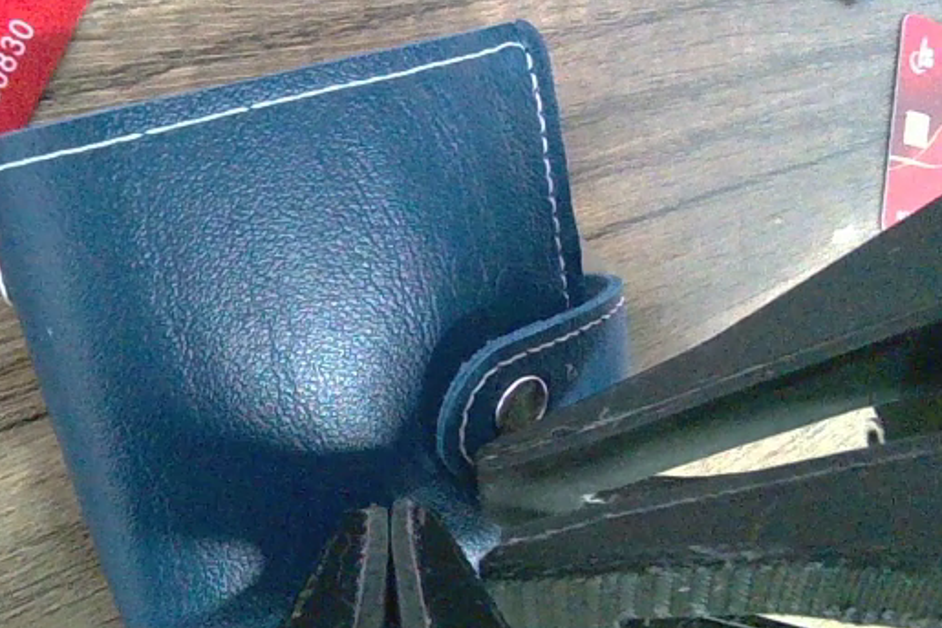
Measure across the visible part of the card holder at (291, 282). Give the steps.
True span ≈ 7.4 cm
Edge pixels: (59, 439), (580, 269)
Apparent span = sqrt((580 - 59)^2 + (439 - 269)^2) = 548 px
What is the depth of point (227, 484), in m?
0.086
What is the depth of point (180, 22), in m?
0.096
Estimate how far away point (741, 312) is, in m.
0.155
